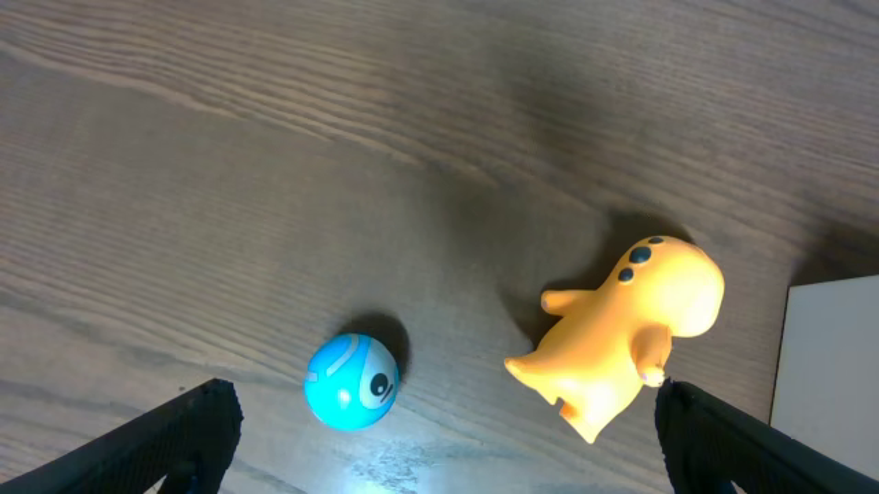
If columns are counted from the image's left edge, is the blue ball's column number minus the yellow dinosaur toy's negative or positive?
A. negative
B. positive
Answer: A
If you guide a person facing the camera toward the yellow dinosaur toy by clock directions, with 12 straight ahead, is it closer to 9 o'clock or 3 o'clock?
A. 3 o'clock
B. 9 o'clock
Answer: B
